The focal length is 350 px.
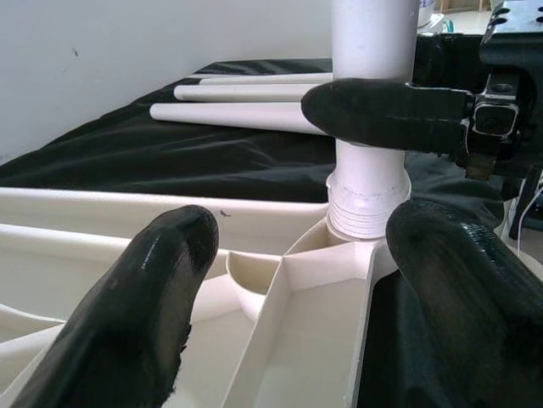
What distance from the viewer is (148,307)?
6.0 cm

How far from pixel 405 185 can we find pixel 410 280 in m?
0.129

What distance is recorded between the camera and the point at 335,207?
220 millimetres

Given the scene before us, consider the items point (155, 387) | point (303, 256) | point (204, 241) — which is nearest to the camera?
point (155, 387)

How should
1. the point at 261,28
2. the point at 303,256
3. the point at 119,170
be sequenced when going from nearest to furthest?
the point at 303,256 < the point at 119,170 < the point at 261,28

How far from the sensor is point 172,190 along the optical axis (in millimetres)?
413

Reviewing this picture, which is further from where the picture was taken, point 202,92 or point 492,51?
point 202,92

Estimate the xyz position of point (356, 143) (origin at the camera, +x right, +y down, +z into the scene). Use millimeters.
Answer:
(38, -27, 157)

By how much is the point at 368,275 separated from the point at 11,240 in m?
0.329

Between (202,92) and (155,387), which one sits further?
(202,92)

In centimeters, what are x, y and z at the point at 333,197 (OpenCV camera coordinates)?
(3.8, -0.3, 22.0)

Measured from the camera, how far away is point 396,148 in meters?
0.145

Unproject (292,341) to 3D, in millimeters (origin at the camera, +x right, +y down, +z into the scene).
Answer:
(11, 82, 204)

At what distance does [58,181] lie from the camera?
474 mm

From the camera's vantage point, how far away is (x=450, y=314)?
0.069 meters

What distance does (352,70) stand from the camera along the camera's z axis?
157 millimetres

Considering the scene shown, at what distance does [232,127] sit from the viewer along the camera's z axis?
1.752 feet

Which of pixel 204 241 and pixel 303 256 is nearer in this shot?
pixel 204 241

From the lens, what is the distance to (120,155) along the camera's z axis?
0.517 meters

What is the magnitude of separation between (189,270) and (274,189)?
301 mm

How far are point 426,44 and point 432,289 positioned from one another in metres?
0.126

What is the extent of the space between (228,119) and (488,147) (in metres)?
0.440

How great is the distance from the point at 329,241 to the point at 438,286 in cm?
16.8
